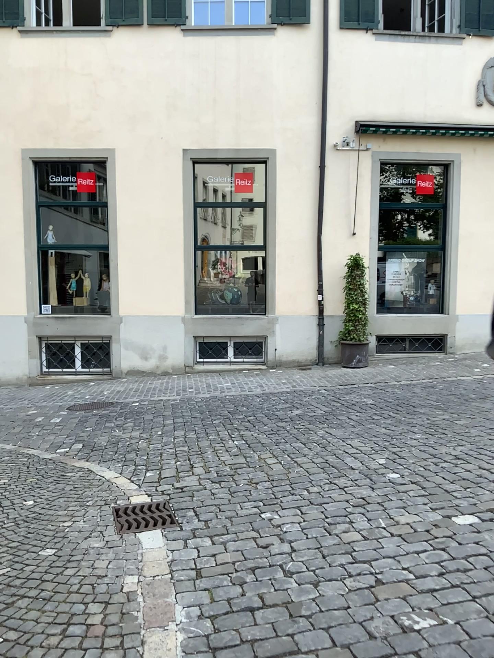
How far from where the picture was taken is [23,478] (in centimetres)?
454

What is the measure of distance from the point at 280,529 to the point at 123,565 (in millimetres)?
952

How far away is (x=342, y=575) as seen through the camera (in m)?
2.74

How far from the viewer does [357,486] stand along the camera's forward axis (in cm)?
401

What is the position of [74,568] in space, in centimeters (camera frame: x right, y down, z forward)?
(-94, 131, 297)

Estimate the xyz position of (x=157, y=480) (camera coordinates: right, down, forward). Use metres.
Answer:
(-0.73, 1.24, 4.42)

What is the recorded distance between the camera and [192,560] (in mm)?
3008

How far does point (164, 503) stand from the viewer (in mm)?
3879

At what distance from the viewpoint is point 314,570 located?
9.23 ft

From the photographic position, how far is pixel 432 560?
2816 mm

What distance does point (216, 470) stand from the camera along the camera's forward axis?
4.62 m

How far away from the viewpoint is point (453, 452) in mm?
4594

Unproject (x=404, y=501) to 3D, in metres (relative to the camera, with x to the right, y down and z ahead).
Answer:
(1.04, 1.16, 3.65)

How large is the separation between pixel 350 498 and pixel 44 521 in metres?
2.06
